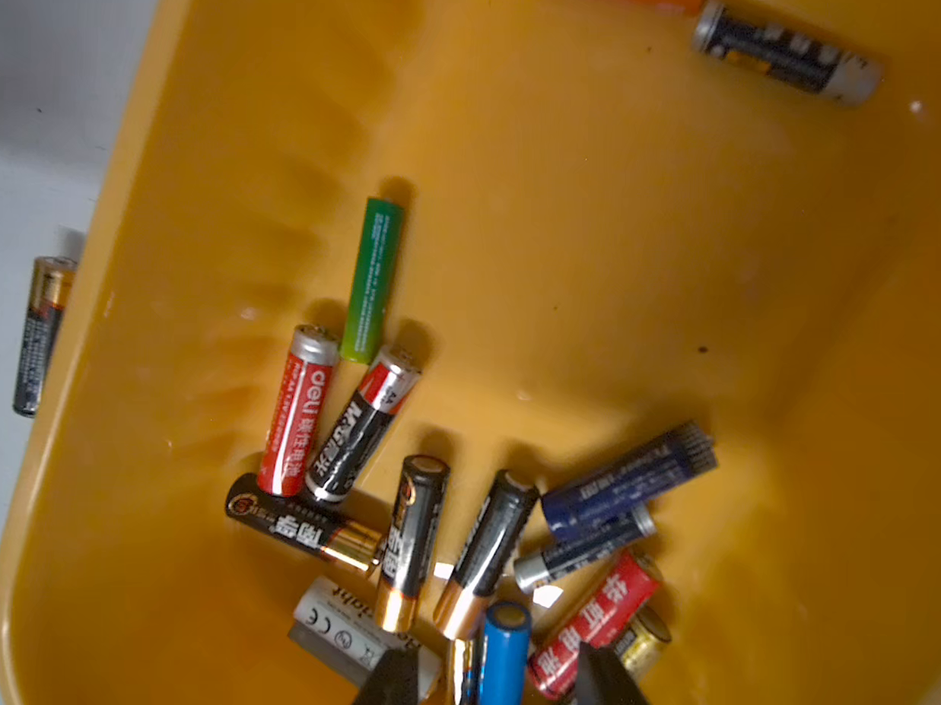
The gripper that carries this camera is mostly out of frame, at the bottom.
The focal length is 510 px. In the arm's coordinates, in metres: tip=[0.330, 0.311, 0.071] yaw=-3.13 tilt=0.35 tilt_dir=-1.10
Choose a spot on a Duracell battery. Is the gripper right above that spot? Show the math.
Duracell battery: pixel (513, 495)
Going straight down, the gripper lands at: (520, 547)
Offset right in the picture ≈ -0.002 m
Offset up in the picture ≈ 0.014 m
Picture right, in the arm's axes = (cos(yaw), sin(yaw)) = (cos(-3.13), sin(-3.13)) = (-1.000, -0.012)
Picture up, in the arm's axes = (-sin(yaw), cos(yaw)) = (0.012, -1.000)
Move = offset right * picture right + offset up * picture up = -0.002 * (-1.000, -0.012) + 0.014 * (0.012, -1.000) = (0.002, -0.014) m
Target = tip + move = (0.330, 0.311) + (0.002, -0.014) = (0.332, 0.297) m
Length of the move = sqrt(0.002^2 + (-0.014)^2) = 0.014 m
Lined up (within 0.02 m)? 0.014 < 0.02, so yes
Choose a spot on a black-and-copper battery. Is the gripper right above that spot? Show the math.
Black-and-copper battery: pixel (52, 280)
Going straight down, the gripper lands at: (520, 547)
Offset right in the picture ≈ -0.140 m
Offset up in the picture ≈ 0.069 m
Picture right, in the arm's axes = (cos(yaw), sin(yaw)) = (cos(-3.13), sin(-3.13)) = (-1.000, -0.012)
Picture up, in the arm's axes = (-sin(yaw), cos(yaw)) = (0.012, -1.000)
Move = offset right * picture right + offset up * picture up = -0.140 * (-1.000, -0.012) + 0.069 * (0.012, -1.000) = (0.141, -0.067) m
Target = tip + move = (0.330, 0.311) + (0.141, -0.067) = (0.471, 0.244) m
Length of the move = sqrt(0.141^2 + (-0.067)^2) = 0.156 m
Lined up (within 0.02 m)? 0.156 >= 0.02, so no
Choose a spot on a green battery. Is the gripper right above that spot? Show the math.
Green battery: pixel (381, 213)
Going straight down, the gripper lands at: (520, 547)
Offset right in the picture ≈ -0.038 m
Offset up in the picture ≈ 0.085 m
Picture right, in the arm's axes = (cos(yaw), sin(yaw)) = (cos(-3.13), sin(-3.13)) = (-1.000, -0.012)
Picture up, in the arm's axes = (-sin(yaw), cos(yaw)) = (0.012, -1.000)
Move = offset right * picture right + offset up * picture up = -0.038 * (-1.000, -0.012) + 0.085 * (0.012, -1.000) = (0.039, -0.085) m
Target = tip + move = (0.330, 0.311) + (0.039, -0.085) = (0.369, 0.226) m
Length of the move = sqrt(0.039^2 + (-0.085)^2) = 0.094 m
Lined up (within 0.02 m)? 0.094 >= 0.02, so no
